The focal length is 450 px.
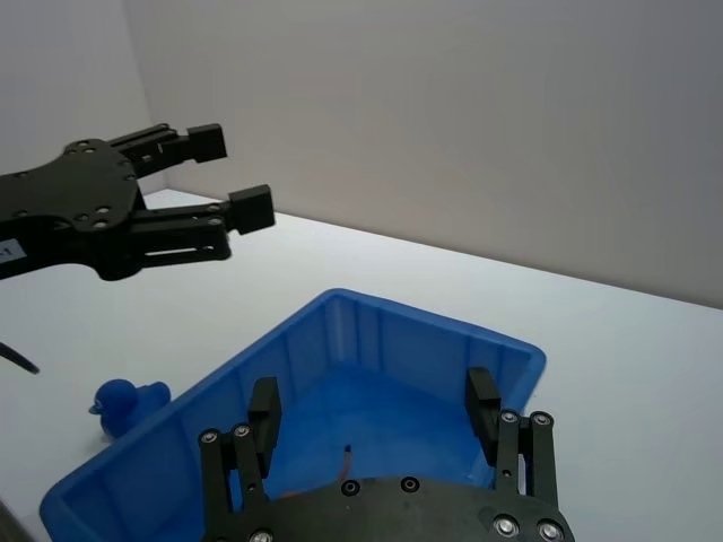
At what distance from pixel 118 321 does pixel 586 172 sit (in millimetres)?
530

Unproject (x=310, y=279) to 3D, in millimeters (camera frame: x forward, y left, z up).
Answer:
(540, 60, -10)

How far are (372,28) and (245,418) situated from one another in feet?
1.480

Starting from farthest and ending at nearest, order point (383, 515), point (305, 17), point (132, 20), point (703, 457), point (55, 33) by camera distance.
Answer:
1. point (132, 20)
2. point (55, 33)
3. point (305, 17)
4. point (703, 457)
5. point (383, 515)

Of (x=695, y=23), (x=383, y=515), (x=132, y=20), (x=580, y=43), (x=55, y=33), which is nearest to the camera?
(x=383, y=515)

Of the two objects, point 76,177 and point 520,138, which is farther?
point 520,138

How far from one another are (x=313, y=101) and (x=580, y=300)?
1.375ft

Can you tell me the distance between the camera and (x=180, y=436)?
0.263 meters

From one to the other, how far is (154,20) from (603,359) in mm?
779

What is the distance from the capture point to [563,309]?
1.489ft

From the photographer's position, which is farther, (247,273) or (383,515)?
(247,273)

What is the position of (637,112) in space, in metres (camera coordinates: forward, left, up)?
(0.419, -0.265, 0.152)

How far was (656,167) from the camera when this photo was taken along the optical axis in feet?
1.408

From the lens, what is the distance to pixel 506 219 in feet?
1.756

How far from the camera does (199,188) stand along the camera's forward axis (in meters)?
0.822

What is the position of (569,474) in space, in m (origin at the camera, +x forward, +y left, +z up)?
(0.289, -0.138, -0.133)

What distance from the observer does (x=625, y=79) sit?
1.357 ft

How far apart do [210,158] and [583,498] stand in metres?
0.305

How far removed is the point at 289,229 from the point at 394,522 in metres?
0.594

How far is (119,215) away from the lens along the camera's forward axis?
17.8 cm

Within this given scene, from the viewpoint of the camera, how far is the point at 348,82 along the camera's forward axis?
0.565m

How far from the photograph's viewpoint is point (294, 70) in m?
0.599

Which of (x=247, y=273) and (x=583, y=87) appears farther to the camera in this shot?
(x=247, y=273)
